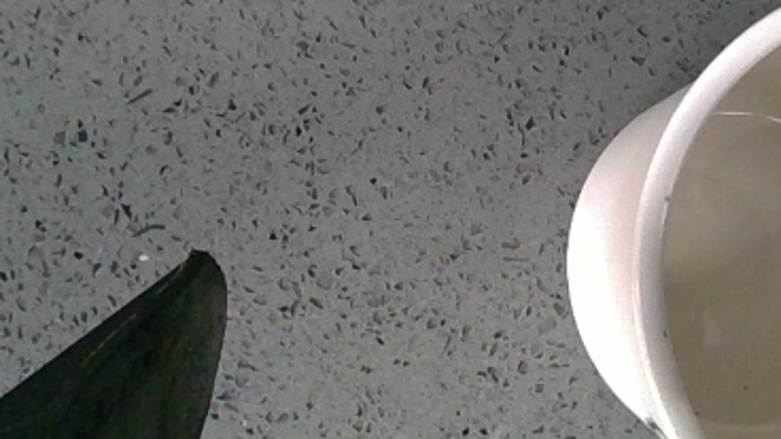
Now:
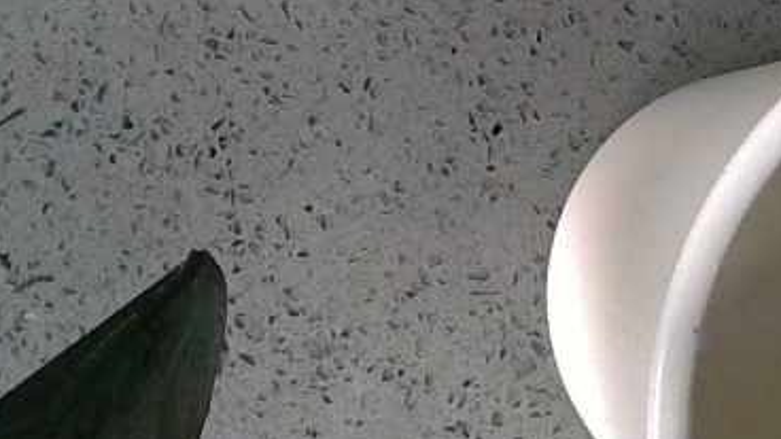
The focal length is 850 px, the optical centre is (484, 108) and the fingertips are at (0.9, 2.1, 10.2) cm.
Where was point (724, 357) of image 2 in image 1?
[714, 327]
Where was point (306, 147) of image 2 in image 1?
[374, 131]
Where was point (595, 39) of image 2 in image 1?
[613, 54]
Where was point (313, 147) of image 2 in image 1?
[379, 131]
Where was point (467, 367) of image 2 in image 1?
[499, 321]
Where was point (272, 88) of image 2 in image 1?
[349, 82]
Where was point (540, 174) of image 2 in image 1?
[564, 163]
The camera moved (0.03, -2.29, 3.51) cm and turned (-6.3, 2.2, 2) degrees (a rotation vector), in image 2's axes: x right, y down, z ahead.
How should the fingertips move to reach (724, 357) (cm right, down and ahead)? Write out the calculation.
In image 1: (714, 327)
Lens distortion: small
Corrected for the turn = (714, 327) rotated by (6.3, -2.2, -2) degrees = (680, 221)
Parallax in y = 221 - 357 = -136 px
Pixels from centre = 221 - 108 = 113 px
Depth = (focal length * move down - pixels from centre * move ahead) / parallax = (850 * (-2.29) - 113 * 3.51) / (-136) = (-1946.5 - 396.63) / (-136) = -2343.13 / (-136) = 17.2 cm
Right of the camera = (x - centre x) * depth / focal length = (724 - 484) * 17.2 / 850 = 4.9 cm
Down from the camera = (y - centre y) * depth / focal length = (357 - 108) * 17.2 / 850 = 5.0 cm
From the fingertips = (right, down, depth) - fingertips = (4.9, 5.0, 17.2) - (0.9, 2.1, 10.2) = (4.0, 2.9, 7.0) cm
Between the fingers? no
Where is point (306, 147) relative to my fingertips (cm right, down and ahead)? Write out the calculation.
In image 1: (374, 131)
Lens distortion: small
Corrected for the turn = (374, 131) rotated by (6.3, -2.2, -2) degrees = (339, 42)
Parallax in y = 42 - 147 = -105 px
Pixels from centre = 42 - 108 = -66 px
Depth = (focal length * move down - pixels from centre * move ahead) / parallax = (850 * (-2.29) - (-66) * 3.51) / (-105) = (-1946.5 - (-231.66)) / (-105) = -1714.84 / (-105) = 16.3 cm
Right of the camera = (x - centre x) * depth / focal length = (306 - 484) * 16.3 / 850 = -3.4 cm
Down from the camera = (y - centre y) * depth / focal length = (147 - 108) * 16.3 / 850 = 0.7 cm
From the fingertips = (right, down, depth) - fingertips = (-3.4, 0.7, 16.3) - (0.9, 2.1, 10.2) = (-4.3, -1.4, 6.1) cm
Between the fingers? no
